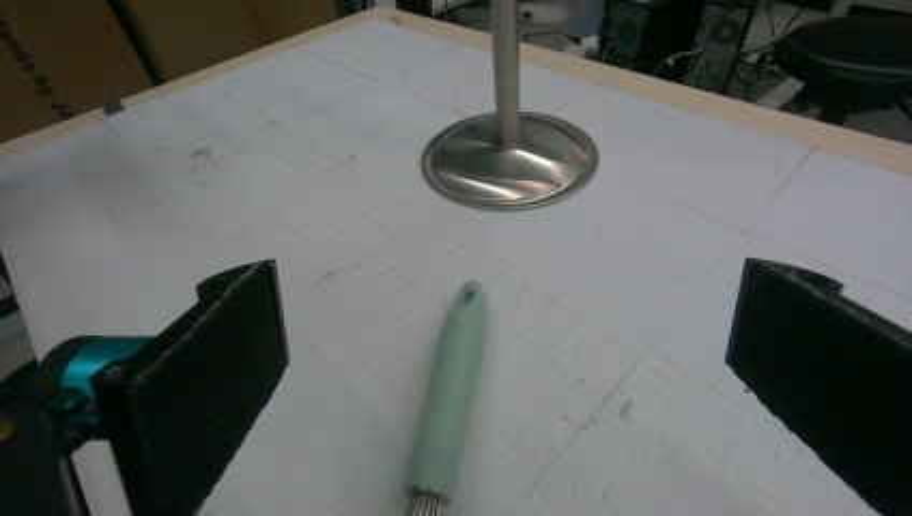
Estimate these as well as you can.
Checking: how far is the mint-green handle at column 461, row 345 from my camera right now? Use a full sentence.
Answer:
The z-distance from the camera to the mint-green handle at column 461, row 345 is 23.7cm.
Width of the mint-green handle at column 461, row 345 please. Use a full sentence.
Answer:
A grasp on the mint-green handle at column 461, row 345 requires a jaw opening of about 2.1cm.
